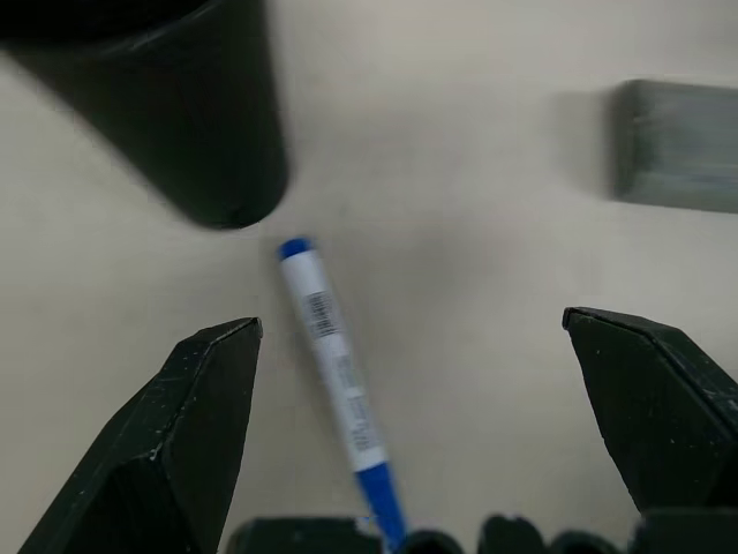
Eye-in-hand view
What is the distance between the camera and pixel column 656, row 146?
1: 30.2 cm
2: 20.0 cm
2
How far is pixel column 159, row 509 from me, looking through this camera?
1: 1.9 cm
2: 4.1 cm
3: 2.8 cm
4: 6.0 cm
4
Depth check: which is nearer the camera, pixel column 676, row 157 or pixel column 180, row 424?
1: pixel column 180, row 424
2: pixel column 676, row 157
1
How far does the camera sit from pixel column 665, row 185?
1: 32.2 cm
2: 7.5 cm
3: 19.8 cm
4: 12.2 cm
3
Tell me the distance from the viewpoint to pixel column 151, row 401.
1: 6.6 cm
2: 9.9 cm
1
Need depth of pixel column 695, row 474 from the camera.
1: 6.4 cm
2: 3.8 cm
1
